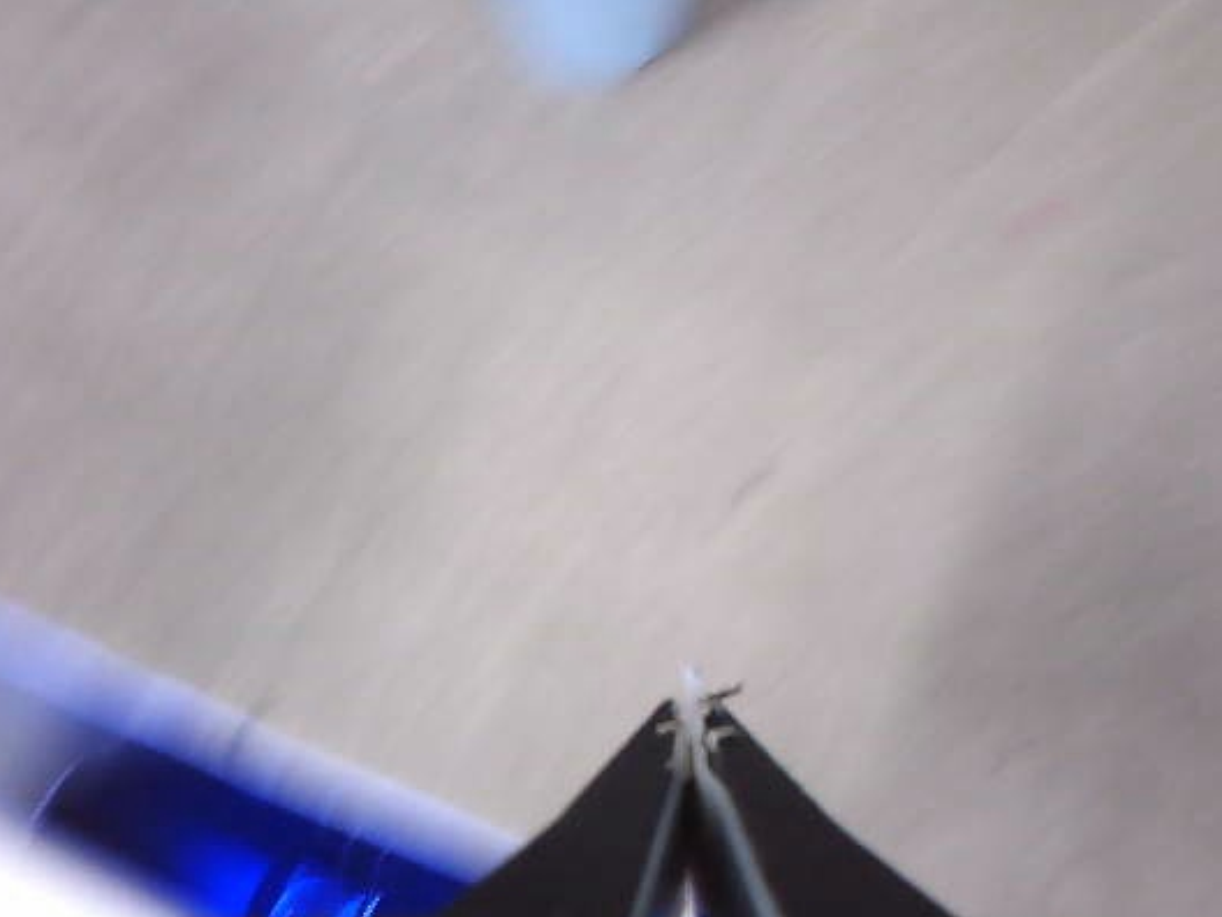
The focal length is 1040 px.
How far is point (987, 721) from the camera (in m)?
0.313
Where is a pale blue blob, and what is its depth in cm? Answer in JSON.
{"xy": [589, 21], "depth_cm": 32.5}
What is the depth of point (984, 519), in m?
0.329
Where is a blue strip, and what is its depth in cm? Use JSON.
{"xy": [190, 820], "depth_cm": 29.8}
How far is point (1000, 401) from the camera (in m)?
0.339
